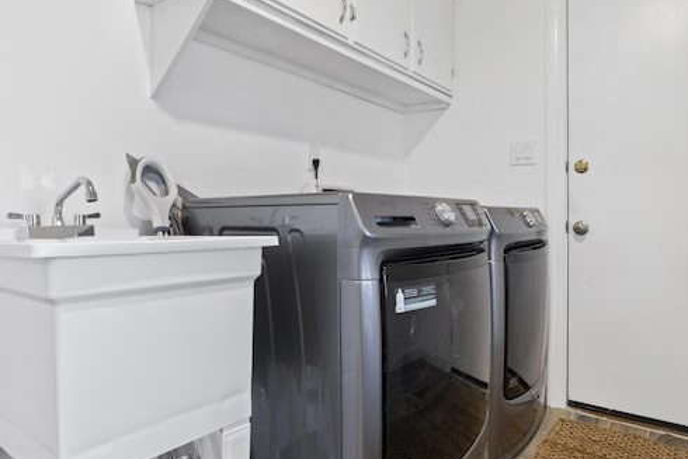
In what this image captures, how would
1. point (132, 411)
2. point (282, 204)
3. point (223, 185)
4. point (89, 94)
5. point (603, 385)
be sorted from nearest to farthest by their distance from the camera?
point (132, 411) → point (282, 204) → point (89, 94) → point (223, 185) → point (603, 385)

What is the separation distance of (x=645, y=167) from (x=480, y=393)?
1346 millimetres

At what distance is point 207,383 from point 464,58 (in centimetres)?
215

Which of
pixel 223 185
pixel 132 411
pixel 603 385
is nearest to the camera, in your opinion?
pixel 132 411

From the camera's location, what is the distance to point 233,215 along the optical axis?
1.25 metres

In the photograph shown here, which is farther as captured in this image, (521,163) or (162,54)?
(521,163)

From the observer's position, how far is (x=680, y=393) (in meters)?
1.92

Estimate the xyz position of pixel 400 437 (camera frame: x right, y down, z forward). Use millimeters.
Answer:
(131, 474, 1069)

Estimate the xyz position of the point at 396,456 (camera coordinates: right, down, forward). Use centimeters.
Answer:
(12, 51, 106)

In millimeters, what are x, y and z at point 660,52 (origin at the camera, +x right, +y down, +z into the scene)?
(1357, -758, 1940)

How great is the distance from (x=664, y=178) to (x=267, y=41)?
172cm

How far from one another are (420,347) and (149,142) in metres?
1.03

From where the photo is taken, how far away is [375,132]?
2.49 metres

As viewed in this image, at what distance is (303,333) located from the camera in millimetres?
1091

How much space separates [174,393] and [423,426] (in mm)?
584

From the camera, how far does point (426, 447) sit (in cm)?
113

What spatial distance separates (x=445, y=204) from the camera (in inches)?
48.2

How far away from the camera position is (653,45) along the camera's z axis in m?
1.95

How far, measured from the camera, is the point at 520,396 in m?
1.72

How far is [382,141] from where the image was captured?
255cm

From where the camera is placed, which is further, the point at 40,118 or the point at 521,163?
the point at 521,163

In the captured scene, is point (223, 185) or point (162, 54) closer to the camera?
point (162, 54)

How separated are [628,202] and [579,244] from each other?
0.28 metres
